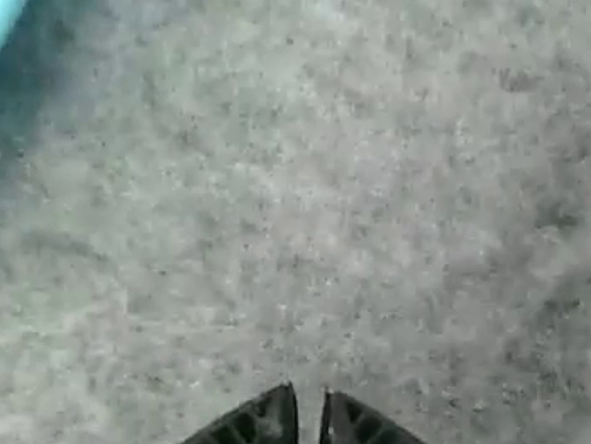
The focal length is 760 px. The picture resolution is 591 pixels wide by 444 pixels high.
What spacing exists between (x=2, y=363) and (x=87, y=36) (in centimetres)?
6.1

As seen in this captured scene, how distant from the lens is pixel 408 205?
146 millimetres

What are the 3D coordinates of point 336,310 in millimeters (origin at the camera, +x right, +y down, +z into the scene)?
(7, 16, 140)

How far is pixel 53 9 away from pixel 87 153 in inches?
1.10

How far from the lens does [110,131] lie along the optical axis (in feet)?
0.48

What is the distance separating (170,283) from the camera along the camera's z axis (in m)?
0.14

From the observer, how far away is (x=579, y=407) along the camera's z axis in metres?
0.14

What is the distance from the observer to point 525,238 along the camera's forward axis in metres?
0.15

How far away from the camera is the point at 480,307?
142 mm

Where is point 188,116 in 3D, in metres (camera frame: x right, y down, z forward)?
(-0.020, -0.019, 0.147)

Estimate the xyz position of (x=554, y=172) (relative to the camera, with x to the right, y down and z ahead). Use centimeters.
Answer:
(5.1, -1.0, 15.0)

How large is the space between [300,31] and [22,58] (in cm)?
5.1

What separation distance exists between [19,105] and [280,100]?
47mm

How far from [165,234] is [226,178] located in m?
0.01

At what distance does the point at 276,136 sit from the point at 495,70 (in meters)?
0.05

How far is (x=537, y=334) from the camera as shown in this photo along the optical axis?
14.2cm

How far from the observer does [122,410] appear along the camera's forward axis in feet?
0.44

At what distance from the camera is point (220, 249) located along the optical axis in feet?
0.46
